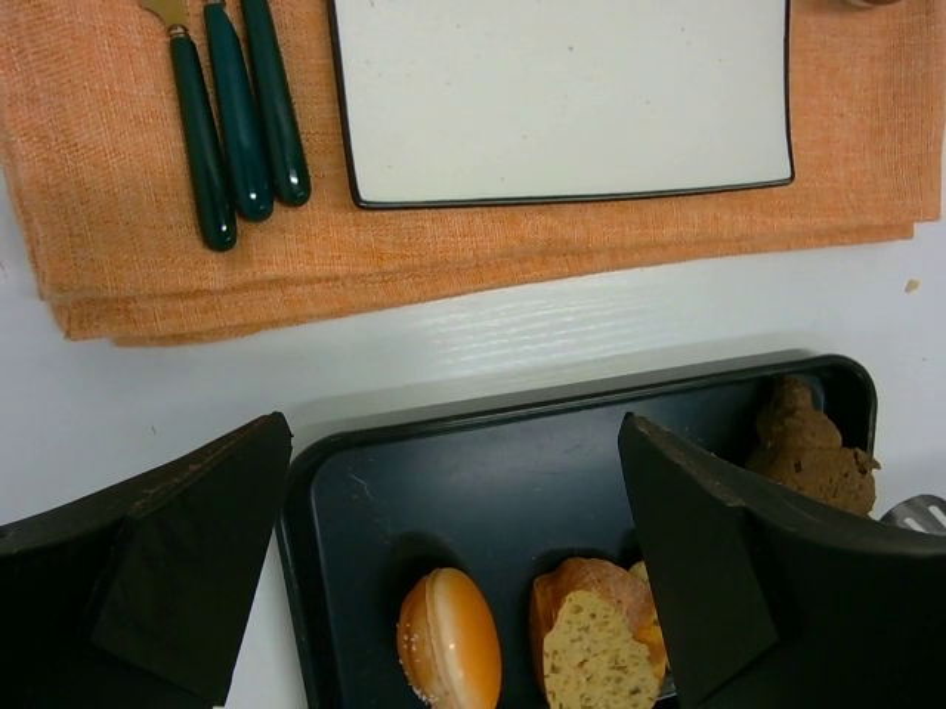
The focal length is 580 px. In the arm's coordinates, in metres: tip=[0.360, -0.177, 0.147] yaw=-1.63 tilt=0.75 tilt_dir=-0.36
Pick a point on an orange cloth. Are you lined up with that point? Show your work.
Orange cloth: pixel (90, 124)
Spot straight below the gripper: (387, 350)
Offset right in the image ≈ -0.112 m
Offset up in the image ≈ 0.096 m
Image right, in the arm's axes = (cos(yaw), sin(yaw)) = (cos(-1.63), sin(-1.63)) = (-0.059, -0.998)
Image up, in the arm's axes = (-sin(yaw), cos(yaw)) = (0.998, -0.059)
Move = offset right × image right + offset up × image up = -0.112 × (-0.059, -0.998) + 0.096 × (0.998, -0.059) = (0.102, 0.106) m
Goal = tip + move = (0.360, -0.177) + (0.102, 0.106) = (0.462, -0.071) m
Distance to move = √(0.102² + 0.106²) = 0.147 m
Lined up (within 0.02 m)? 0.147 ≥ 0.02, so no
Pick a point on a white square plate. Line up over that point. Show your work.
White square plate: pixel (478, 102)
Spot straight below the gripper: (387, 350)
Offset right in the image ≈ 0.040 m
Offset up in the image ≈ 0.111 m
Image right, in the arm's axes = (cos(yaw), sin(yaw)) = (cos(-1.63), sin(-1.63)) = (-0.059, -0.998)
Image up, in the arm's axes = (-sin(yaw), cos(yaw)) = (0.998, -0.059)
Move = offset right × image right + offset up × image up = 0.040 × (-0.059, -0.998) + 0.111 × (0.998, -0.059) = (0.108, -0.046) m
Goal = tip + move = (0.360, -0.177) + (0.108, -0.046) = (0.468, -0.223) m
Distance to move = √(0.108² + (-0.046)²) = 0.117 m
Lined up before the move (within 0.02 m)? 0.117 ≥ 0.02, so no
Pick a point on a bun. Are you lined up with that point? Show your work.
Bun: pixel (448, 641)
Spot straight below the gripper: (387, 350)
Offset right in the image ≈ 0.019 m
Offset up in the image ≈ -0.135 m
Image right, in the arm's axes = (cos(yaw), sin(yaw)) = (cos(-1.63), sin(-1.63)) = (-0.059, -0.998)
Image up, in the arm's axes = (-sin(yaw), cos(yaw)) = (0.998, -0.059)
Move = offset right × image right + offset up × image up = 0.019 × (-0.059, -0.998) + (-0.135) × (0.998, -0.059) = (-0.136, -0.011) m
Goal = tip + move = (0.360, -0.177) + (-0.136, -0.011) = (0.224, -0.188) m
Distance to move = √((-0.136)² + (-0.011)²) = 0.136 m
Lined up (within 0.02 m)? 0.136 ≥ 0.02, so no
